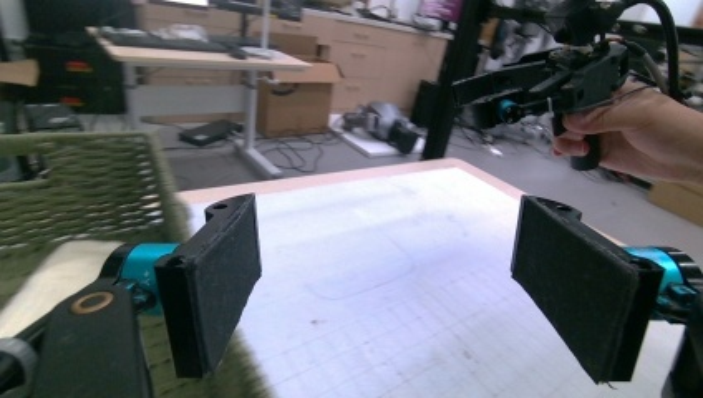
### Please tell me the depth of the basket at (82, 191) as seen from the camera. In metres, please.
0.350

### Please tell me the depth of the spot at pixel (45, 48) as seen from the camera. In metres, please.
2.143

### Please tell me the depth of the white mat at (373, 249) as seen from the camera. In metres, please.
0.462

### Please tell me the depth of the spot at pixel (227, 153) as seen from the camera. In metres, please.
2.236

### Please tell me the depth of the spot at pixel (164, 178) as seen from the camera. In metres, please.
0.292

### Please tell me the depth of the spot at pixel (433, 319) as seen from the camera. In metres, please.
0.370

